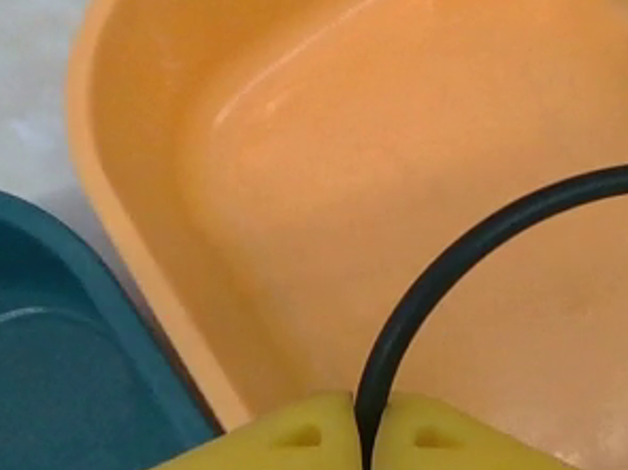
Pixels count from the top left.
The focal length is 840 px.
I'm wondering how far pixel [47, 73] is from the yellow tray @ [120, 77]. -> About 8 centimeters
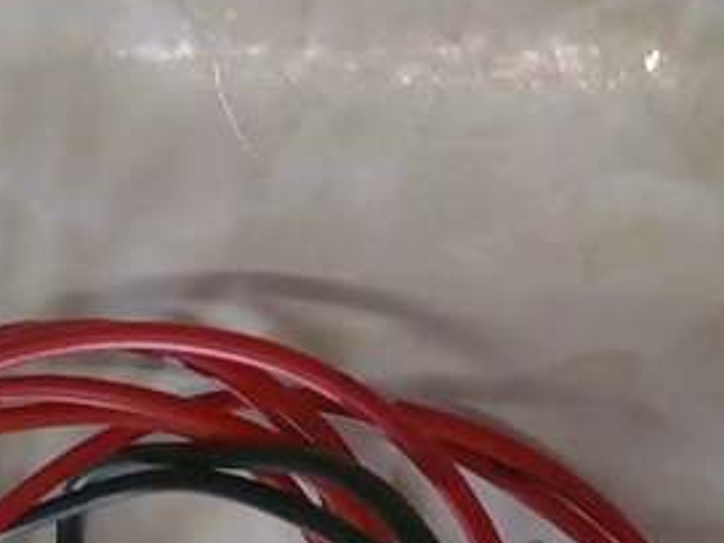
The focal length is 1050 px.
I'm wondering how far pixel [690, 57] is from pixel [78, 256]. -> About 9 centimeters
